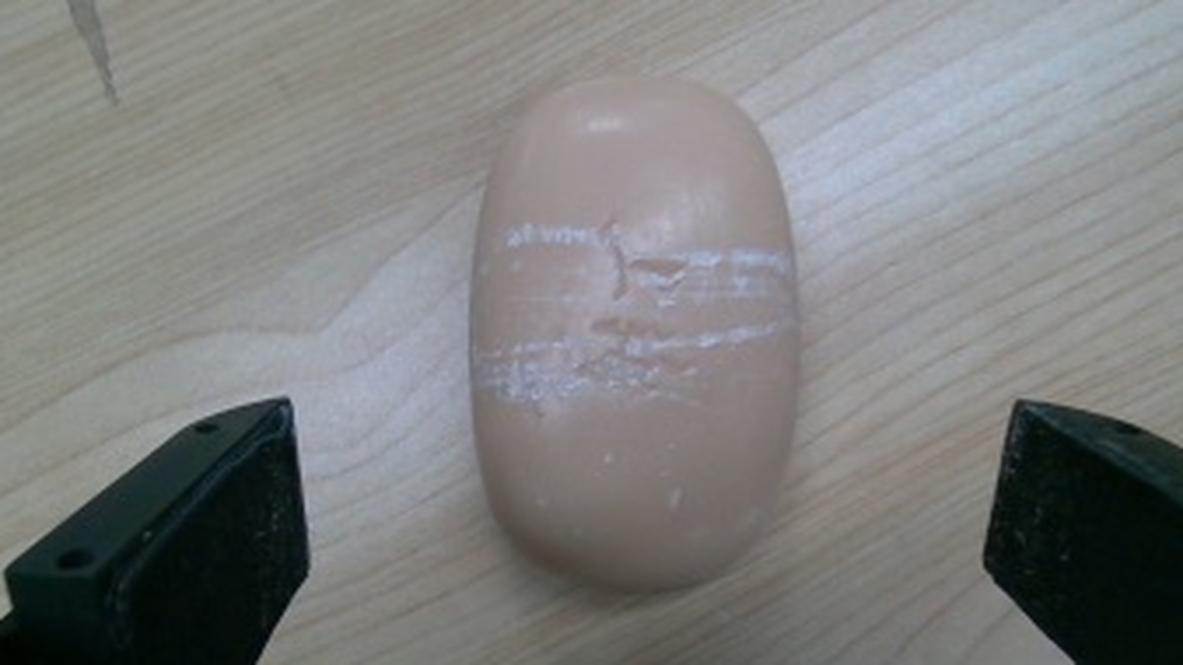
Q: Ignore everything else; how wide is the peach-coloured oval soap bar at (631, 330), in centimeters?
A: 5.6 centimeters
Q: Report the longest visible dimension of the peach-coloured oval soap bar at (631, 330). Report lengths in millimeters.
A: 91 millimeters
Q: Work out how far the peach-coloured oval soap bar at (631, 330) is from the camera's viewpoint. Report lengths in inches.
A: 4.9 inches
